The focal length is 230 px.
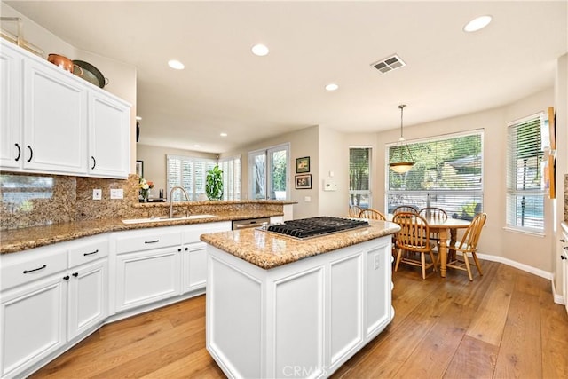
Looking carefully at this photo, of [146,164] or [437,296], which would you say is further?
[146,164]

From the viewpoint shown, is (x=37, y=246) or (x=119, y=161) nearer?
(x=37, y=246)

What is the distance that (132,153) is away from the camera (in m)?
2.56

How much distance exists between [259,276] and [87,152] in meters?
1.96

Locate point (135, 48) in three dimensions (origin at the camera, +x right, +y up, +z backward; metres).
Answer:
(-1.42, 1.35, -2.21)

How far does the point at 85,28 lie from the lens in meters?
1.97

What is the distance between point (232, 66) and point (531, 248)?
15.6 feet

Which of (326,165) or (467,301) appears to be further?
(326,165)

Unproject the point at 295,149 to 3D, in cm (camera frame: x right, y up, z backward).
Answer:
(25, 91, -527)

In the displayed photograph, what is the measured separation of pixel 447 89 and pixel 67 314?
14.7 feet

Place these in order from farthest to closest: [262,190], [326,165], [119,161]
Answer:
[262,190] → [326,165] → [119,161]

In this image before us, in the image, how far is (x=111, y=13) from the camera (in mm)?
1789

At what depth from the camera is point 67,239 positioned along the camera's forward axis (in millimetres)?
1604

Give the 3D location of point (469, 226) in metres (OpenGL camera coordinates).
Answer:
(2.48, -0.50, -3.11)

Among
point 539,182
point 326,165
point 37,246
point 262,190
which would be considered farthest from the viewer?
point 262,190

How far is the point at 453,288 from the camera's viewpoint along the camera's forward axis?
2787 millimetres

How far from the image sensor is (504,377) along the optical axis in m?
1.47

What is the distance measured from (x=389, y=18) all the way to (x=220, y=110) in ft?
9.37

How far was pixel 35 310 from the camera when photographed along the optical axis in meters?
1.43

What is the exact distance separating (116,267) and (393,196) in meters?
5.00

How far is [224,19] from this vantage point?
1.83 metres

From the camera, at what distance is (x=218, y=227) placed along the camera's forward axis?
104 inches

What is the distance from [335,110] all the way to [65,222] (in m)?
3.75
